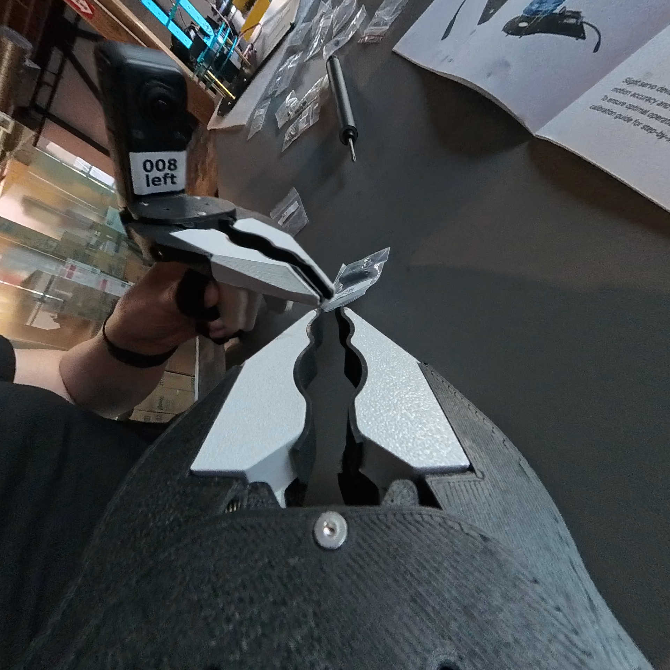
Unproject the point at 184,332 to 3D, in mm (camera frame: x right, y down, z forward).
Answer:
(-133, -2, 247)

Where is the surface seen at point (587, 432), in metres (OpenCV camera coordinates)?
(0.087, 0.033, 0.097)

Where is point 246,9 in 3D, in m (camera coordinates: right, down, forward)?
(-1.061, -3.886, 3.357)

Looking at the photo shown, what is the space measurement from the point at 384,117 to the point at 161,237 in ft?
0.664

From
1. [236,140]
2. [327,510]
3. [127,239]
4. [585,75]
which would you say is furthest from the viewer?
[127,239]

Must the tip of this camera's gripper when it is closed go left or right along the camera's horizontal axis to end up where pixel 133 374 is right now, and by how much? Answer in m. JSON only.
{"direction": "left", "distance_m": 0.211}

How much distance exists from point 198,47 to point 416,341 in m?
0.778

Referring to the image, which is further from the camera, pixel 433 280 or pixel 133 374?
pixel 133 374

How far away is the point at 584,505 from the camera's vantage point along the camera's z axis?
0.092 m

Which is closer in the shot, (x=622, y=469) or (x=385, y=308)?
(x=622, y=469)

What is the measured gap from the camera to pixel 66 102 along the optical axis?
16.202ft

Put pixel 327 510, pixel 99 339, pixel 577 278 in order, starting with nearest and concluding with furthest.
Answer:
pixel 327 510, pixel 577 278, pixel 99 339

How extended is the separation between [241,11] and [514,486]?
5314 mm

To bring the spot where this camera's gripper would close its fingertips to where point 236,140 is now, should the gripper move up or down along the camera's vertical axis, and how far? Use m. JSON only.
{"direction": "up", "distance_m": 0.343}

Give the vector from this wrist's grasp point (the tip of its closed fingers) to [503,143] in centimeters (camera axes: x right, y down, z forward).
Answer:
(9.4, -9.2, 0.1)

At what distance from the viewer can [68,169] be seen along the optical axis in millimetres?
3096

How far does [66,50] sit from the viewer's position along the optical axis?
4.518 metres

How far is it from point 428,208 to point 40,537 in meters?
0.311

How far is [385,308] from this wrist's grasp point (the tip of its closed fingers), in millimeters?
37

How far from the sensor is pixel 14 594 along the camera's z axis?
15.1 cm

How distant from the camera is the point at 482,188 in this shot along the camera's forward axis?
153 millimetres

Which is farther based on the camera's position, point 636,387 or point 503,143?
point 503,143

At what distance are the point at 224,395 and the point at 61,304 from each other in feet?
9.880

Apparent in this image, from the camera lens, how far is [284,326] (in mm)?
231

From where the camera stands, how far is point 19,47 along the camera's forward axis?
12.160 ft

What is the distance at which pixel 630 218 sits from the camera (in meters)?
0.108

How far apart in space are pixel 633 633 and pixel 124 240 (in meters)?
3.962
